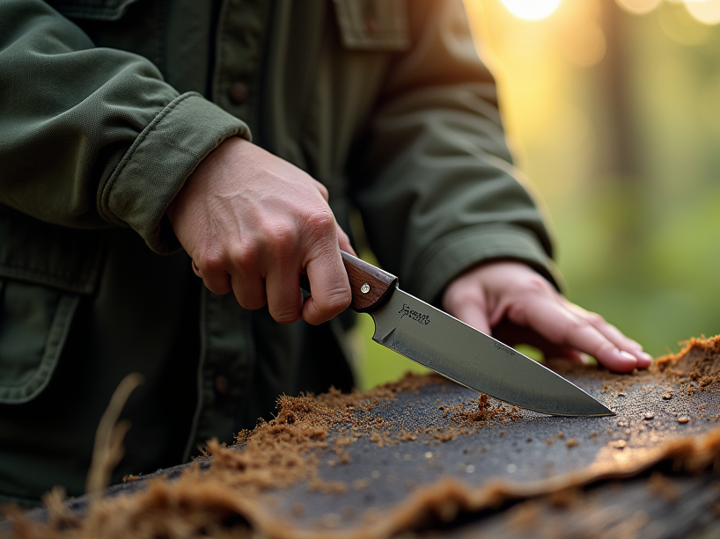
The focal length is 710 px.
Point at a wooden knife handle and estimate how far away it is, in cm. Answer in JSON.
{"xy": [368, 284], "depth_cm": 42.2}
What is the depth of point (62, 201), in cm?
40.3
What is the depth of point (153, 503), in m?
0.280
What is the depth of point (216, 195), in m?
0.396
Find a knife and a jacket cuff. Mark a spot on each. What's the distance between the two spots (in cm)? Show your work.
Knife: pixel (459, 348), depth ≈ 42.2 cm
Jacket cuff: pixel (165, 165), depth ≈ 38.3 cm
Gap across the image ≈ 18.9 cm
Depth gap = 42.2 - 38.3 = 3.9 cm
Total distance = √(gap across the image² + depth gap²) = √(18.9² + 3.9²) = 19.3 cm
